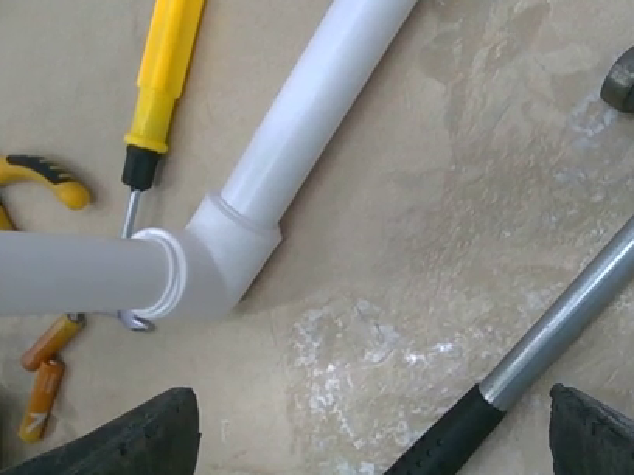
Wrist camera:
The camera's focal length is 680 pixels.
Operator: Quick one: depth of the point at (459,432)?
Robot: 21.6 centimetres
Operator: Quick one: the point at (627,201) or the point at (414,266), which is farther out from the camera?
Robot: The point at (414,266)
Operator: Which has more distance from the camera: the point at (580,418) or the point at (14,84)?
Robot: The point at (14,84)
